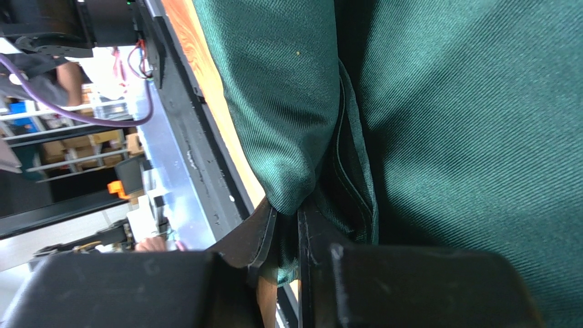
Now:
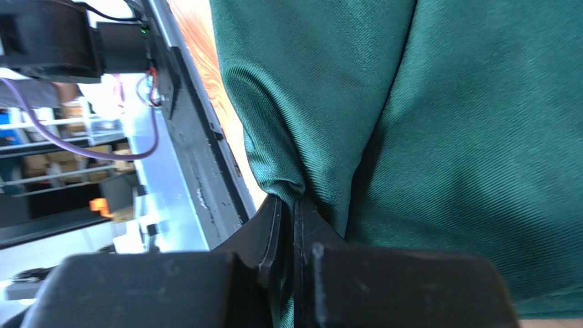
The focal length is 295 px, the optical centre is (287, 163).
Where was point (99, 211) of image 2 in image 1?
[117, 193]
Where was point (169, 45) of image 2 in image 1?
[153, 15]
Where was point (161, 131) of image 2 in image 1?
[155, 102]
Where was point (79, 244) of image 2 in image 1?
[100, 224]
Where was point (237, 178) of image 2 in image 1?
[218, 136]
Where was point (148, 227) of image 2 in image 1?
[155, 198]
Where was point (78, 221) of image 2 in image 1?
[98, 203]
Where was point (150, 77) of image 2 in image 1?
[139, 49]
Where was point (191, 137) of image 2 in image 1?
[179, 103]
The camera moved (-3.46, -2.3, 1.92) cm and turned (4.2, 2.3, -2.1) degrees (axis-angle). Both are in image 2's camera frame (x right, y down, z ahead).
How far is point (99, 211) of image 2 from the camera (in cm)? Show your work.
In image 1: (117, 193)
Lens distortion: small
Without the rotation = (117, 193) rotated by (-4.2, -2.3, 2.1) degrees = (98, 209)
Disparity in y = 209 - 211 = -2 px, too small to triangulate
Depth ≈ 391.2 cm
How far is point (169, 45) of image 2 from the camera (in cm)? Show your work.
In image 1: (153, 15)
Lens distortion: small
Without the rotation = (153, 15) rotated by (-4.2, -2.3, 2.1) degrees = (148, 34)
Disparity in x = 148 - 169 = -21 px
Pixels from centre = 148 - 287 = -139 px
Depth = (focal length × move right - pixels from centre × move ahead) / disparity = (295 × (-3.46) - (-139) × 1.92) / (-21) = (-1020.7 - (-266.88)) / (-21) = -753.82 / (-21) = 35.9 cm
